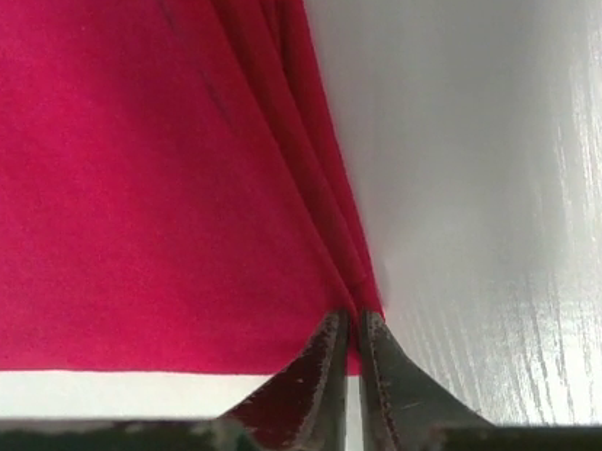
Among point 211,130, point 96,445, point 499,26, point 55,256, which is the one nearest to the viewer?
point 96,445

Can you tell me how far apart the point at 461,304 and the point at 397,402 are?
0.095 meters

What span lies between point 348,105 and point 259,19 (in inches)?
1.26

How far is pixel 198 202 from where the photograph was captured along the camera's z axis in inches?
6.52

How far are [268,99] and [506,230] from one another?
0.240ft

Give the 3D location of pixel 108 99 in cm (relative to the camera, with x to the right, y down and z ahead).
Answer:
(-5.1, -3.3, 15.9)

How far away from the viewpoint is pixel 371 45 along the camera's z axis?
0.475 ft

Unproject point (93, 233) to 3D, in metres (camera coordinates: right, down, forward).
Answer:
(-0.063, 0.002, 0.182)

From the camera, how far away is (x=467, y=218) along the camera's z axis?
15.8 cm

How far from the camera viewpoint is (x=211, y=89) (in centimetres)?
14.9

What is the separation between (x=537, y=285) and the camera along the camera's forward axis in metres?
0.159

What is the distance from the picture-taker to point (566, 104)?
13.2 centimetres

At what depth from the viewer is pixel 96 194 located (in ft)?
0.575

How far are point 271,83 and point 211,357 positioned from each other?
0.095 m

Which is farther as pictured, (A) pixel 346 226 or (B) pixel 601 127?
(A) pixel 346 226

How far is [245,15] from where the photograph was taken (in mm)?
139

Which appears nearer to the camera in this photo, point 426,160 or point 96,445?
point 96,445
